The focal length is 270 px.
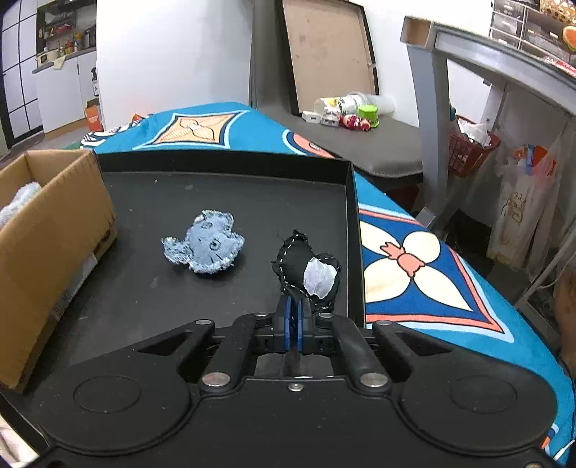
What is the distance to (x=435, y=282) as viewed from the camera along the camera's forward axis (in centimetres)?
21.7

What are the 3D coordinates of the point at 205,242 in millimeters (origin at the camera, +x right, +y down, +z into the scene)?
(-73, 5, 207)

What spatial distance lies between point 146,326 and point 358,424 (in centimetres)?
17.6

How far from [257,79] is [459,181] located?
1.875ft

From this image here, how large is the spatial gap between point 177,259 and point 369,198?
215 millimetres

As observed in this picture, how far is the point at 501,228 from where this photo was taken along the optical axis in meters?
0.442

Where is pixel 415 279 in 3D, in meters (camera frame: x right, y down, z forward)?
(0.105, 0.037, 0.219)

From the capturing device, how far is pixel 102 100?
100.6 cm

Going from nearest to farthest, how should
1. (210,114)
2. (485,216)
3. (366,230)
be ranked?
(366,230)
(210,114)
(485,216)

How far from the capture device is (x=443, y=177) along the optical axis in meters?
0.454

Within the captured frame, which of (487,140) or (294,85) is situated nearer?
(487,140)

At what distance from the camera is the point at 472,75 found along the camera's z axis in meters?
0.498

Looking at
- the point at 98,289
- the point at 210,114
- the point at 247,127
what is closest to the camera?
the point at 98,289

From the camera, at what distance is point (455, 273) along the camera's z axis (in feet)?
0.738

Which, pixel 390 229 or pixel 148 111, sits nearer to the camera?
pixel 390 229

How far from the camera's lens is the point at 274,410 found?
0.047 metres

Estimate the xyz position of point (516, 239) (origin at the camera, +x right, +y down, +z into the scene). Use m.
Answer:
(0.449, 0.006, 0.411)

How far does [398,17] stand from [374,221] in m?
0.782

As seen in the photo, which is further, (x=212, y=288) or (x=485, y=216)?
(x=485, y=216)

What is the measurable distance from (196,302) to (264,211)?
4.67 inches

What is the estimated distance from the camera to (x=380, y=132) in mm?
618

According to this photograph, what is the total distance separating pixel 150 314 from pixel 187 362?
13.9 centimetres

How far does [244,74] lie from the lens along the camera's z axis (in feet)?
4.609
